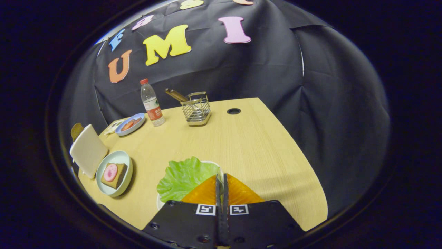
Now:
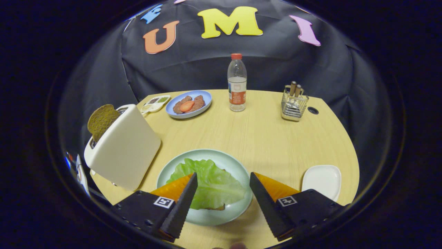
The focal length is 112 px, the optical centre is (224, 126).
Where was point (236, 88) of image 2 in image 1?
[147, 107]
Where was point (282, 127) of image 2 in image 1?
[183, 133]
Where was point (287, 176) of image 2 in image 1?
[161, 177]
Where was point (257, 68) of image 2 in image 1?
[190, 84]
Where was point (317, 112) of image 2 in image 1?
[238, 112]
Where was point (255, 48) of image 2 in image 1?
[184, 65]
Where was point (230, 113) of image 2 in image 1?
[152, 128]
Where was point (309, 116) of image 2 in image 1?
[223, 118]
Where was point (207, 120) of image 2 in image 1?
[135, 136]
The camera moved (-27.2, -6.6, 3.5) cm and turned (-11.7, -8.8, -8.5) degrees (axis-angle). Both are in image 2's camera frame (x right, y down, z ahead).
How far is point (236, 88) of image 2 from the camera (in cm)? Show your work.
Match in image 1: (147, 107)
Lens distortion: too large to triangulate
Depth ≈ 34.8 cm
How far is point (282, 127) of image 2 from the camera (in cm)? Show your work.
Match in image 1: (183, 133)
Lens distortion: too large to triangulate
Depth ≈ 33.2 cm
